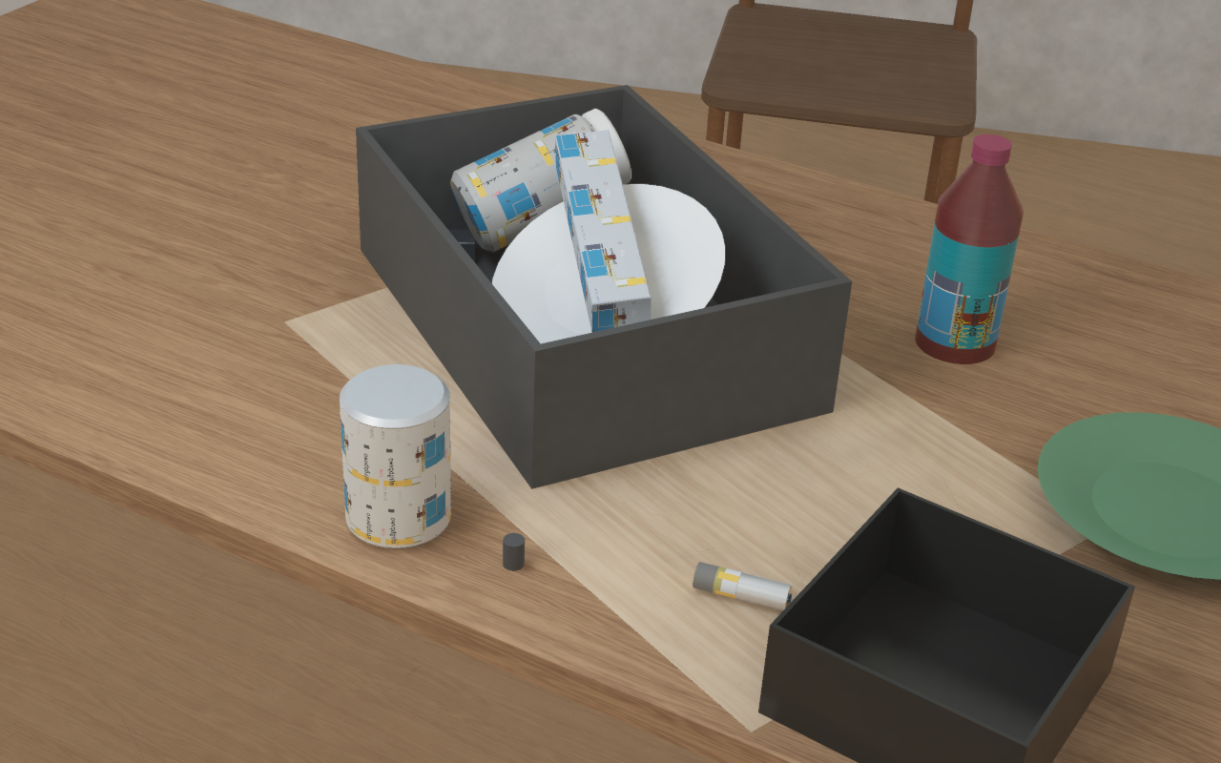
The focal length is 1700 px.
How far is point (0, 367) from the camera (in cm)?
134.2
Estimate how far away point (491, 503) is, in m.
1.227
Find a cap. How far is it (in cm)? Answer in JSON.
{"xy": [513, 551], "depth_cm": 115.6}
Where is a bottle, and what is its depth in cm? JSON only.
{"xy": [971, 258], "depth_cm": 135.6}
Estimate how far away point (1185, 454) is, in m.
1.302
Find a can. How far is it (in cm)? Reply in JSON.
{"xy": [396, 456], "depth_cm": 113.0}
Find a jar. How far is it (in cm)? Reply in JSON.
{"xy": [522, 181], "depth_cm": 143.7}
